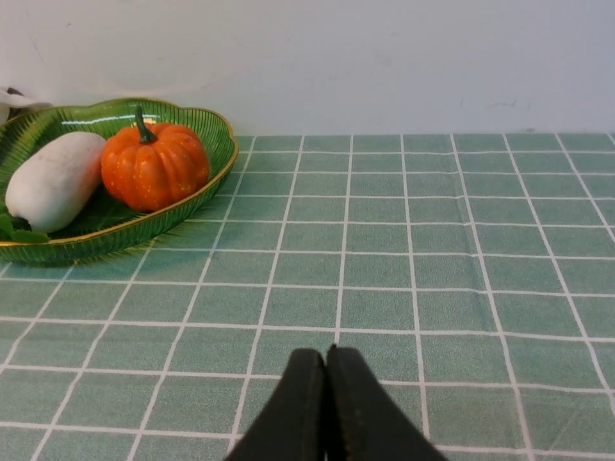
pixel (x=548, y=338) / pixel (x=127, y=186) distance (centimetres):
31.6
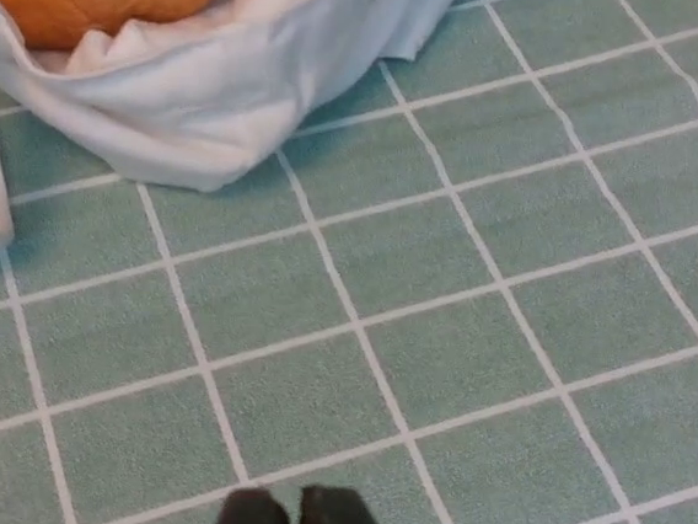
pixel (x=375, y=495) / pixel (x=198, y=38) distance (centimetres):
13.2
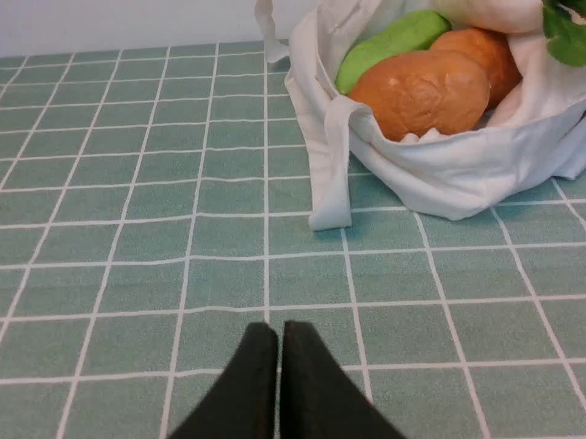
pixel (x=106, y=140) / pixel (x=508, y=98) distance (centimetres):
29.0
